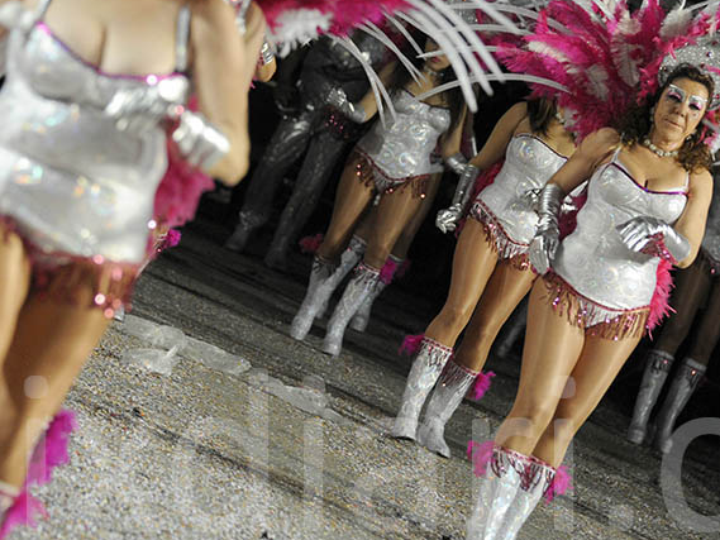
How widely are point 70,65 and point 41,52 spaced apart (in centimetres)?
6

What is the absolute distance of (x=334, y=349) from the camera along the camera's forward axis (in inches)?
530

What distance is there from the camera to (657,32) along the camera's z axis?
8.44 meters

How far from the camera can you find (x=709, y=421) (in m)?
20.0

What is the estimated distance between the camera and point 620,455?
47.1 feet

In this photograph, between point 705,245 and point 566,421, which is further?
point 705,245

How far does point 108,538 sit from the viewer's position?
20.6ft

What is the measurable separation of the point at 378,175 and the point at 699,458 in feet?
15.0

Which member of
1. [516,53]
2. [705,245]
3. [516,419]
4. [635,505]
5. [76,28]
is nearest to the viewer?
[76,28]

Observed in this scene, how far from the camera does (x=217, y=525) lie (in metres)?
7.11

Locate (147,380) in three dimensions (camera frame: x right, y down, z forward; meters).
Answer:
(-0.85, 0.44, 9.67)

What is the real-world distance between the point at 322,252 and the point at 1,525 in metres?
8.85

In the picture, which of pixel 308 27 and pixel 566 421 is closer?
pixel 308 27

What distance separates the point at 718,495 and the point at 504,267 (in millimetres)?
4403

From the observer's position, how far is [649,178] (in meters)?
8.00

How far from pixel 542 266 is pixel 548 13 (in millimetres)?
1623

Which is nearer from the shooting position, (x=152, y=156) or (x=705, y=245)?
(x=152, y=156)

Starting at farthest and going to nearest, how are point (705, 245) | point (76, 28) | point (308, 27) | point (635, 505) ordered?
point (705, 245) → point (635, 505) → point (308, 27) → point (76, 28)

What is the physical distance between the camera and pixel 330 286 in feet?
45.4

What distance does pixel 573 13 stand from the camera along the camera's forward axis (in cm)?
902

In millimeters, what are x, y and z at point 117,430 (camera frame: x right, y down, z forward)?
(-815, 539, 8113)

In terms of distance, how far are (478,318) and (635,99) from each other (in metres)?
2.33

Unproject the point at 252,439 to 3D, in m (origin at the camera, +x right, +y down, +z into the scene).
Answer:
(-0.41, 0.64, 9.15)
